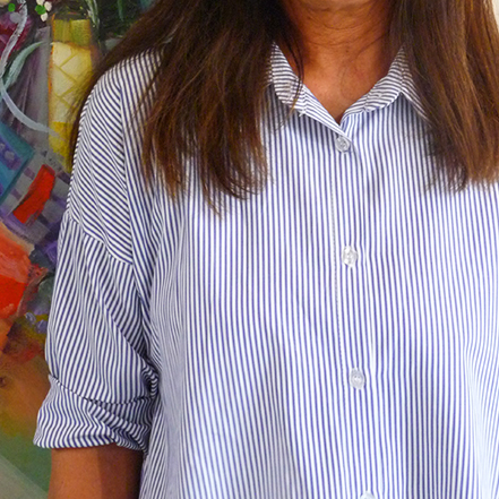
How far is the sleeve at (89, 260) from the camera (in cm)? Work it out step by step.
Edges: (117, 72), (74, 449)
Actual span ≈ 28.6 cm
Span in pixels = √((117 - 74)² + (449 - 72)²) = 379 px
Focal length ≈ 1510 px
Distance = focal length · actual span / span in pixels = 1510 · 28.6 / 379 = 113.9 cm
